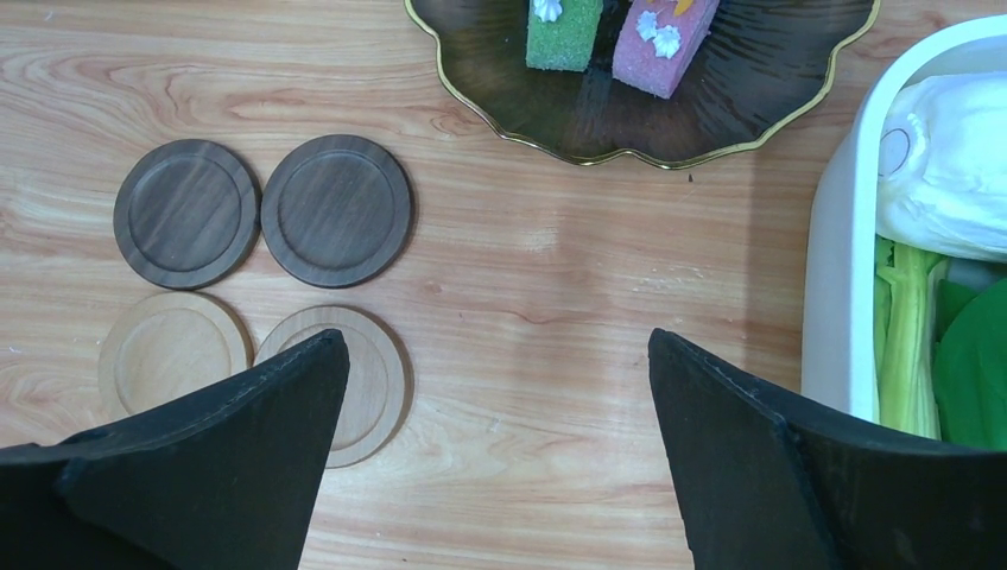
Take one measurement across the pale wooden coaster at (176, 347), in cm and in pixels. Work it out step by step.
Real span ≈ 9.0 cm
Edge pixels: (98, 374), (237, 317)
Apparent span = √((237 - 98)² + (374 - 317)²) = 150 px
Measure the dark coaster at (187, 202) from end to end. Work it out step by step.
Real span ≈ 8.9 cm
Edge pixels: (185, 140), (185, 289)
Apparent span = 289 - 140 = 149 px
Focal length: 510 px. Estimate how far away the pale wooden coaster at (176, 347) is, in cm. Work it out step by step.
Depth = focal length × real span / apparent span = 510 × 9.0 / 150 = 30.6 cm
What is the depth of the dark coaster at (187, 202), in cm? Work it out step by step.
Depth = focal length × real span / apparent span = 510 × 8.9 / 149 = 30.5 cm
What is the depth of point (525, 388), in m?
0.282
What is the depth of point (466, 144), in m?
0.297
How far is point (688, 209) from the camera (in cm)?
28.6
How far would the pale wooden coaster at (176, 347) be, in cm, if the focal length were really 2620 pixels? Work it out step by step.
Depth = focal length × real span / apparent span = 2620 × 9.0 / 150 = 157.2 cm
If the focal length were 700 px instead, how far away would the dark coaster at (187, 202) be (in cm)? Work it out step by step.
Depth = focal length × real span / apparent span = 700 × 8.9 / 149 = 41.8 cm
